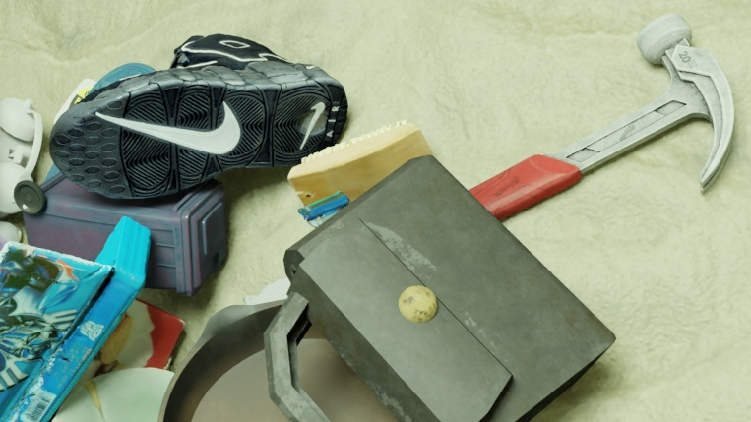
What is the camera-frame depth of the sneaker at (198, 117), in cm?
76.1
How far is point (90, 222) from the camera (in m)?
0.73
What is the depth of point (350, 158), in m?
0.73
